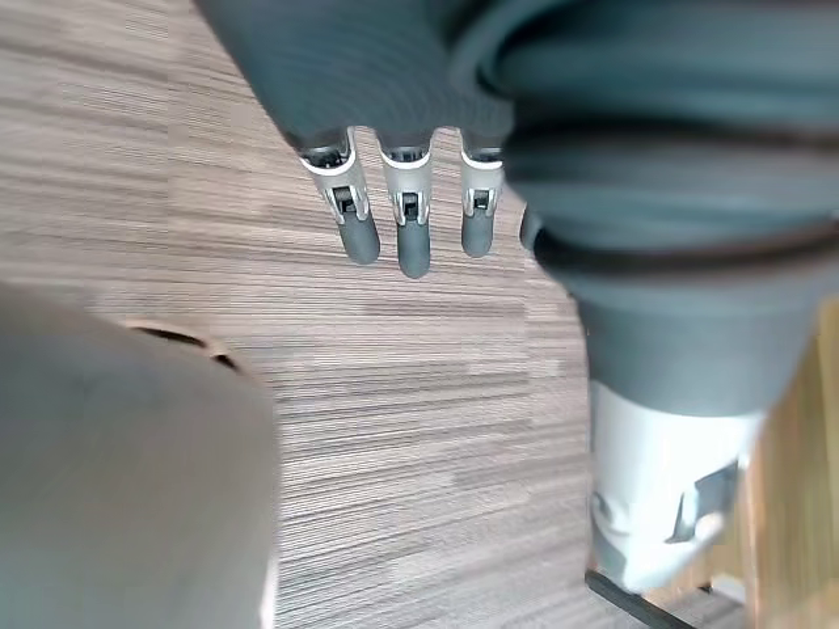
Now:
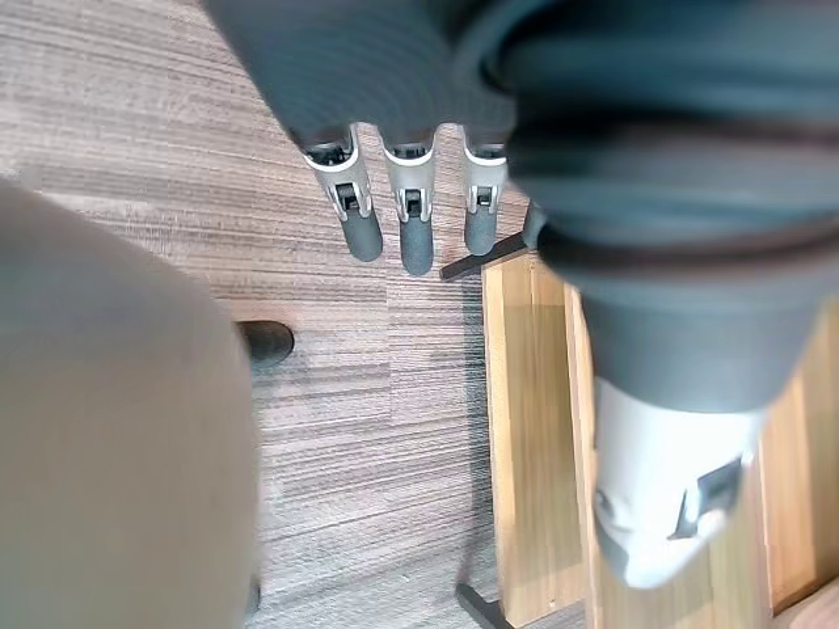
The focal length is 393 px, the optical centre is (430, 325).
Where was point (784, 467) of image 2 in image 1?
out of view
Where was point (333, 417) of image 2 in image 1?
[488, 418]
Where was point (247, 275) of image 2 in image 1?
[424, 297]
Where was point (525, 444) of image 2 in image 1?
hidden
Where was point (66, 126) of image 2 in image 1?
[299, 176]
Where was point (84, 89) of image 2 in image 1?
hidden
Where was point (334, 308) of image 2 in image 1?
[487, 324]
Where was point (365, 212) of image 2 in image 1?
on the gripper
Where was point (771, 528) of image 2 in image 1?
out of view
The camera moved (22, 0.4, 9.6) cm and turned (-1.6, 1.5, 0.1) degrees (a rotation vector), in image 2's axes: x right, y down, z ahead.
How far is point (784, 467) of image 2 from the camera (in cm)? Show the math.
Match in image 1: out of view, so can't triangulate
Estimated depth ≈ 28.0 cm
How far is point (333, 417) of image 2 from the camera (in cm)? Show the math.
Match in image 1: (488, 418)
Lens distortion: small
Corrected for the turn = (488, 418) rotated by (1.6, -1.5, -0.1) degrees = (477, 406)
Disparity in x = 477 - 333 = 144 px
Pixels from centre = 477 - 430 = 47 px
Depth = (focal length * move right - pixels from centre * move ahead) / disparity = (393 * 22 - 47 * 9.6) / 144 = (8646 - 451.2) / 144 = 8194.8 / 144 = 56.9 cm
